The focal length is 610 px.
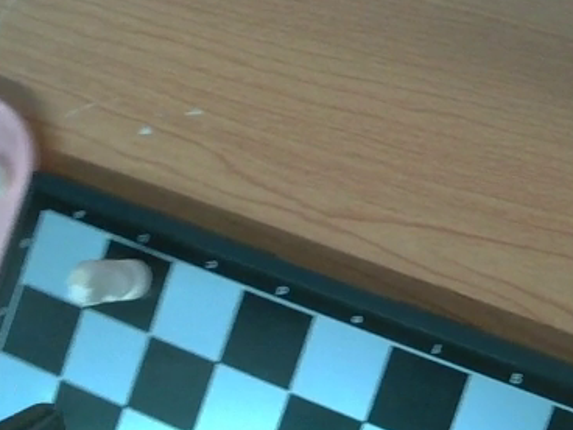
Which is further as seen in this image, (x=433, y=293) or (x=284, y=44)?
(x=284, y=44)

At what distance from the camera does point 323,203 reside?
0.847 ft

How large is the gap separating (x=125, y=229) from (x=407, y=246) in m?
0.117

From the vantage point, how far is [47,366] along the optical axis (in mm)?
269

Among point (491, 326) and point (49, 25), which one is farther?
point (49, 25)

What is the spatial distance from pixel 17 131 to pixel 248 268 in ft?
0.405

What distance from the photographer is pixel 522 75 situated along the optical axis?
23.9cm

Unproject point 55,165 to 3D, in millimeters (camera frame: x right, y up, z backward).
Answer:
(-105, 22, -295)

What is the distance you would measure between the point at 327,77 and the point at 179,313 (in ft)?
0.382

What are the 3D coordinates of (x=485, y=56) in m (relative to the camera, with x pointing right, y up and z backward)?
(0.081, 0.065, -0.244)

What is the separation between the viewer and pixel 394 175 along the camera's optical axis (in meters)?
0.251

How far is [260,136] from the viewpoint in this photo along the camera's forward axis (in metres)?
0.269

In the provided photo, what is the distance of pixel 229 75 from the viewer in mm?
275

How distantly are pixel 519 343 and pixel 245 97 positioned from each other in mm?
155

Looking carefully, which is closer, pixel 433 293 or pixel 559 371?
pixel 559 371

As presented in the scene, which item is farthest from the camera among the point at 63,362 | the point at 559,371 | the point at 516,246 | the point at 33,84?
the point at 33,84

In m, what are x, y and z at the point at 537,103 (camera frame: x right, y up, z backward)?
(0.101, 0.045, -0.237)

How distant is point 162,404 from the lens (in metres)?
0.253

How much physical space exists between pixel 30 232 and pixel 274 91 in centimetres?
12.2

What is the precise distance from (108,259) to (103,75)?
0.087 m

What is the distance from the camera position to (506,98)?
24.0 cm

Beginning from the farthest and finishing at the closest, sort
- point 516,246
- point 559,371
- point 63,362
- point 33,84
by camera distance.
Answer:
point 33,84 > point 63,362 > point 516,246 > point 559,371

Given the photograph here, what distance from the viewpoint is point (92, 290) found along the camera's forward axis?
22.6cm
